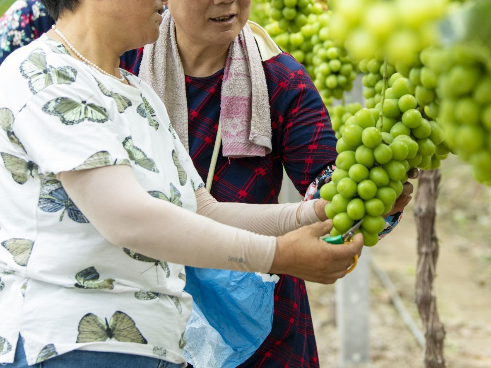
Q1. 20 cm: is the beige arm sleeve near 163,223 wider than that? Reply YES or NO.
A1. NO.

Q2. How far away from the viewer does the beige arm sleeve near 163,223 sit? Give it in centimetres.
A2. 139.6 cm.

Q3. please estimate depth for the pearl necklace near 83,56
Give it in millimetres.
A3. 1562 mm.

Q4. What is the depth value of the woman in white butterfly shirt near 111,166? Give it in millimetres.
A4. 1414 mm.

